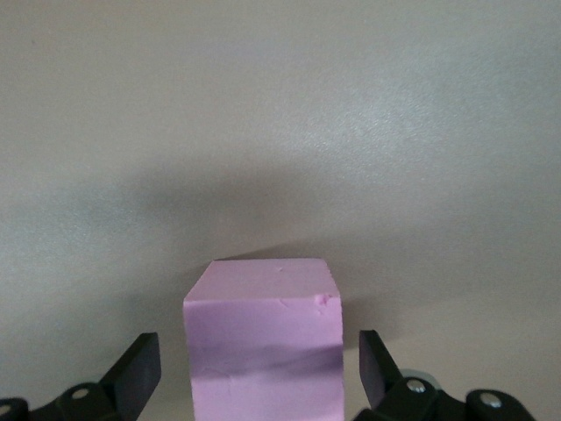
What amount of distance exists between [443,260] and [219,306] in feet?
0.421

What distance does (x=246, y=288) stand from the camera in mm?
149

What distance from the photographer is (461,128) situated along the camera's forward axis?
7.13 inches

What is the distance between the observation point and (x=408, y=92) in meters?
0.180

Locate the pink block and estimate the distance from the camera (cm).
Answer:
(261, 346), 13.7 cm

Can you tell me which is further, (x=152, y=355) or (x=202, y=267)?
(x=202, y=267)

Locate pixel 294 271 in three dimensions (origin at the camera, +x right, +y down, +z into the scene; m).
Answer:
(0.006, 0.030, 0.169)

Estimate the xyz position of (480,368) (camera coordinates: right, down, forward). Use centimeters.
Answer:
(11.7, 9.3, 19.8)

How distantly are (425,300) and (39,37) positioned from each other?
25.8cm

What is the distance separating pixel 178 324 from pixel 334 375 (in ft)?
0.340

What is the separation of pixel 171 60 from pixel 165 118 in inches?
1.23

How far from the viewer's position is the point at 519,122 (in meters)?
0.180

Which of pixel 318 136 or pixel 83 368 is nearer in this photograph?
pixel 318 136

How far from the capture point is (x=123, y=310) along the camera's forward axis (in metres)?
0.199

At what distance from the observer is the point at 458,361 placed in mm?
198

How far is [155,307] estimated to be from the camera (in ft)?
0.652

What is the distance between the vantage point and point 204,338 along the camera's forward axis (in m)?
0.137

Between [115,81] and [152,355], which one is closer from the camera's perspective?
[152,355]
